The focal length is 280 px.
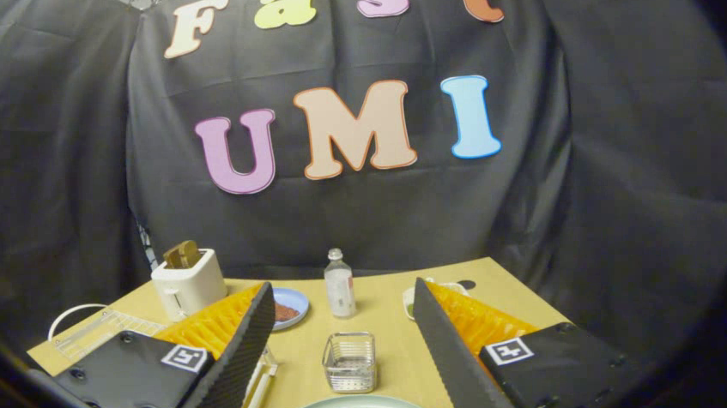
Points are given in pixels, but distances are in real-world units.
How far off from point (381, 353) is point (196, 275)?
429mm

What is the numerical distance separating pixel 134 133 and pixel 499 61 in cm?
139.4

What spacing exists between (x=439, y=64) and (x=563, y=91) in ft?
1.59

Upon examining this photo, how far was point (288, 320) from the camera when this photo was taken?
563 millimetres

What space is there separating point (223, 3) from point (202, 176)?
79.2cm

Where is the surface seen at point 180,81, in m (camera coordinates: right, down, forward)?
(-0.667, -0.500, 0.772)

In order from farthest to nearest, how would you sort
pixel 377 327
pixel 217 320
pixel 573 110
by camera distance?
1. pixel 573 110
2. pixel 377 327
3. pixel 217 320

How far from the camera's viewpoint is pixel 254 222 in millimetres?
886

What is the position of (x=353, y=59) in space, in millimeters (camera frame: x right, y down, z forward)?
(-27, -527, 787)

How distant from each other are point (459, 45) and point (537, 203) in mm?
675

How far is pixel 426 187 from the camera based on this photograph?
2.819ft

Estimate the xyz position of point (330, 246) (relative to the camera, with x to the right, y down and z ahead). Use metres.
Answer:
(-0.107, 0.160, 0.904)

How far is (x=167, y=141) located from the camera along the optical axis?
2.675 ft

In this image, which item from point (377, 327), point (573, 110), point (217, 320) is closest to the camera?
point (217, 320)

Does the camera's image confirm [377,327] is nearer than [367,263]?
Yes

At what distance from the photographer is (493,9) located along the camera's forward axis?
0.73m

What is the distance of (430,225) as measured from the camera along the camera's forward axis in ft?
2.86

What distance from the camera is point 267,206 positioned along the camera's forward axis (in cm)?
87.5

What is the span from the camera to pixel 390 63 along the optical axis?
791 millimetres

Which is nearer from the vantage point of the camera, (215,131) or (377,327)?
(377,327)

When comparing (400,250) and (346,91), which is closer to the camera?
(346,91)

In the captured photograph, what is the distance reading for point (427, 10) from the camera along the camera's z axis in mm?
745

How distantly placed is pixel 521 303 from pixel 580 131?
27.38 inches
